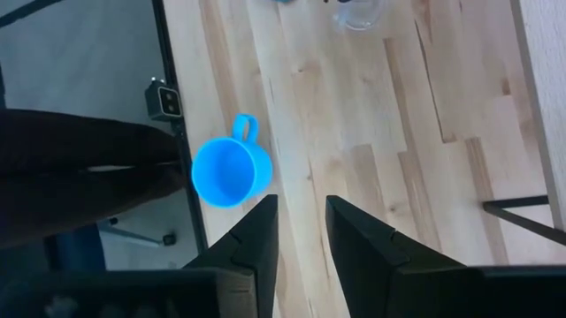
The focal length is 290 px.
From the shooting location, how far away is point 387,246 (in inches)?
2.71

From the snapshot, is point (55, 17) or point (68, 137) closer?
point (68, 137)

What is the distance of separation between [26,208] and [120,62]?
1.036 metres

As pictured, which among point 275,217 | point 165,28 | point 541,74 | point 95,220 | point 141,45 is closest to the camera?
point 275,217

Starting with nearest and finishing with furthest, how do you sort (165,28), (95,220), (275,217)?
(275,217) → (165,28) → (95,220)

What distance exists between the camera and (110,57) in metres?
1.487

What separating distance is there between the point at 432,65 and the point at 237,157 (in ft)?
0.978

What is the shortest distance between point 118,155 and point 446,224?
3.084ft

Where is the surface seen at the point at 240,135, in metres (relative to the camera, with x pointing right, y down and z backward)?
(-0.053, -0.029, -0.363)

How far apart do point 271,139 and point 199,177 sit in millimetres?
123

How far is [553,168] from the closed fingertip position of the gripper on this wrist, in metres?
0.231

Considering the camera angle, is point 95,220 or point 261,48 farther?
point 95,220

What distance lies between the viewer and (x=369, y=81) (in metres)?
0.396

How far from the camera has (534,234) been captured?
0.348 meters

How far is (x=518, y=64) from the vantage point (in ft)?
1.151

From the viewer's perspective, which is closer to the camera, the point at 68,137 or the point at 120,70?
the point at 68,137

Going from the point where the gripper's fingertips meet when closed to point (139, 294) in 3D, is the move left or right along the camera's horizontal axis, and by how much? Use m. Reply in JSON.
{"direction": "left", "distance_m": 0.027}

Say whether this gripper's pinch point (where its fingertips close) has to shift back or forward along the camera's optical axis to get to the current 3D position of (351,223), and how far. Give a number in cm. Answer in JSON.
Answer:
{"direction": "back", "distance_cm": 2.6}

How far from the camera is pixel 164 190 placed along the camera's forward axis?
1.144 metres

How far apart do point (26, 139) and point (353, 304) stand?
2.848 ft

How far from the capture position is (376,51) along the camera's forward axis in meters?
0.394

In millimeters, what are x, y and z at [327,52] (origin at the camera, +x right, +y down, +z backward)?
(65, -152, -410)

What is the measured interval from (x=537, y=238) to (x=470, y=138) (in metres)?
0.144

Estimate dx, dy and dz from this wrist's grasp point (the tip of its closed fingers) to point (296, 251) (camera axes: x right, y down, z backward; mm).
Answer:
(11, 118, -314)

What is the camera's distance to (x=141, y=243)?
133.0 cm

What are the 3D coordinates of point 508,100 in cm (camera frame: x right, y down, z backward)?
(28.2, -7.3, -35.4)

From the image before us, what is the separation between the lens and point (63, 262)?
0.972 meters
